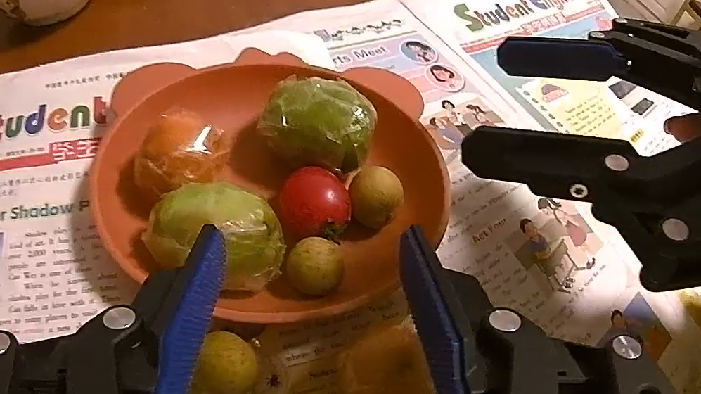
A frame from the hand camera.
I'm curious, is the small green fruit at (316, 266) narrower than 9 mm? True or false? False.
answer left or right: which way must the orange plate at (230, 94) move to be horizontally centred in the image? Right.
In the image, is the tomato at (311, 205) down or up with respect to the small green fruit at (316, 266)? Up.
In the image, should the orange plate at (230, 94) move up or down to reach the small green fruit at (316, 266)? Down.
